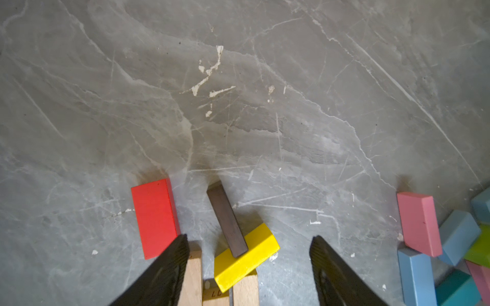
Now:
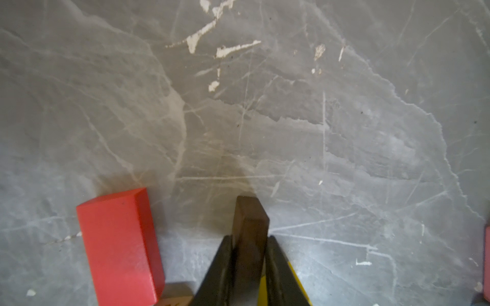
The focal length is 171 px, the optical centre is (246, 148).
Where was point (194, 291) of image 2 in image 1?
[201, 247]
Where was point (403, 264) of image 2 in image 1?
[343, 222]
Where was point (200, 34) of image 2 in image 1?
[199, 85]
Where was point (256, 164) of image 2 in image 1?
[237, 159]
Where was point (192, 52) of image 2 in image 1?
[195, 95]
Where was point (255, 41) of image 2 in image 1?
[232, 86]
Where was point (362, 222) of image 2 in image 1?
[310, 194]
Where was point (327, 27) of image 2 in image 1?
[274, 75]
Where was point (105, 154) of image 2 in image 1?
[144, 158]
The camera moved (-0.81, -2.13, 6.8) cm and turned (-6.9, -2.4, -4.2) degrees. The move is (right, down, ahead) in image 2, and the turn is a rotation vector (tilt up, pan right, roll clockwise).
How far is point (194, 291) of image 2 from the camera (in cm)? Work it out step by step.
Match in image 1: (201, 247)
Lens distortion: small, but non-square pixels can throw off triangulation
Estimated depth: about 11.3 cm
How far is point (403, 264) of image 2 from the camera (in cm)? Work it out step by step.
Match in image 1: (343, 222)
Lens distortion: small, but non-square pixels can throw off triangulation
Estimated depth: about 13.5 cm
